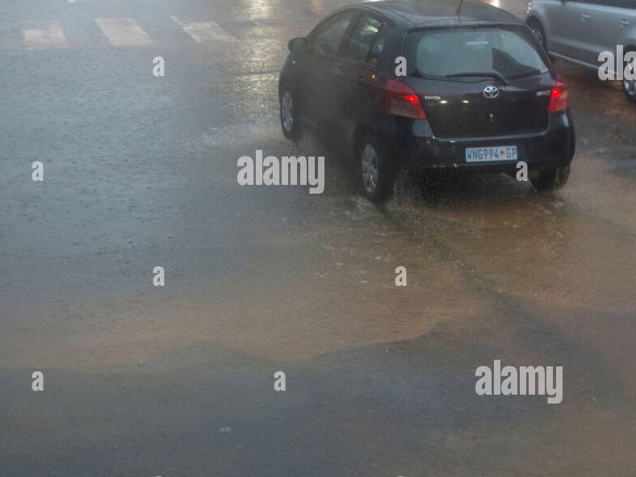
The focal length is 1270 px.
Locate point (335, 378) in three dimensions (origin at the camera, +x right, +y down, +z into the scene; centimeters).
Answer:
(10, 78, 711)

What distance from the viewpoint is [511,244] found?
9.64m

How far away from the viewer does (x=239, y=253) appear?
9390 mm

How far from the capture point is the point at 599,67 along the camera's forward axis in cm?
1545

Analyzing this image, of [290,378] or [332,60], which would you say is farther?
[332,60]

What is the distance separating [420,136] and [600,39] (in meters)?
6.05

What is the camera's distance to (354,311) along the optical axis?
8.16 meters

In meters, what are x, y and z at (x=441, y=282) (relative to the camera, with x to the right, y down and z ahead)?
(0.85, 0.30, 8.74)

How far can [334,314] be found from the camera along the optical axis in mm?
8121

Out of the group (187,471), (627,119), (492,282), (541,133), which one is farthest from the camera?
(627,119)

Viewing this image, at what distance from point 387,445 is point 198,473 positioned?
0.95m

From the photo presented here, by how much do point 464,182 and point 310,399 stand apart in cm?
503

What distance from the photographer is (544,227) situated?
1009 cm

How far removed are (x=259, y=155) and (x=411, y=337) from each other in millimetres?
4863

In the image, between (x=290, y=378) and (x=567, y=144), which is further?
(x=567, y=144)

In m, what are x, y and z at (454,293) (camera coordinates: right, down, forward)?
(0.92, 0.37, 8.55)

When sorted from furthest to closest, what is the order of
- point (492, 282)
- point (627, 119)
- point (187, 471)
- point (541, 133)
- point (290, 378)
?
1. point (627, 119)
2. point (541, 133)
3. point (492, 282)
4. point (290, 378)
5. point (187, 471)

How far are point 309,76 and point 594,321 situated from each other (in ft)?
15.8

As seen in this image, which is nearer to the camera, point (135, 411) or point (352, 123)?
point (135, 411)

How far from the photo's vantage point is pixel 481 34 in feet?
34.8

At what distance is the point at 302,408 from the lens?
6.71m

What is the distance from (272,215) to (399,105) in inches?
53.7

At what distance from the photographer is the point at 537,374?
715 cm
